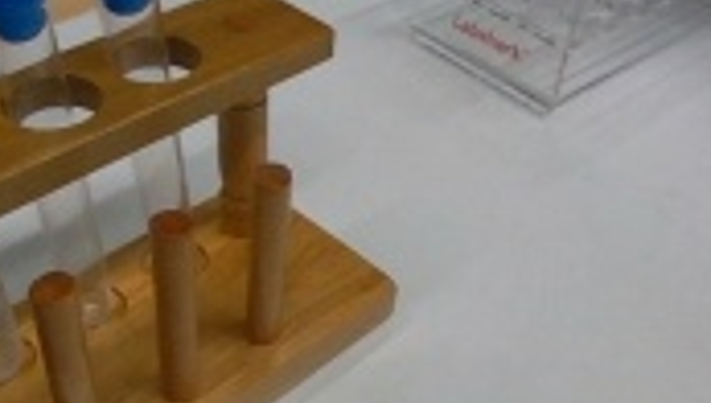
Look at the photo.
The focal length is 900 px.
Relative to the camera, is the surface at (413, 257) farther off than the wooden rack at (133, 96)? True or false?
True.
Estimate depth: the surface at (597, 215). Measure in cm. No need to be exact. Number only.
33
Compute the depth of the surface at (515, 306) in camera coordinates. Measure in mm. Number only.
289
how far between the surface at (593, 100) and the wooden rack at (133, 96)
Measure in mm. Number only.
236
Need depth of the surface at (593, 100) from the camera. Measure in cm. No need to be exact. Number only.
39
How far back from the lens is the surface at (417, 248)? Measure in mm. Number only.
306
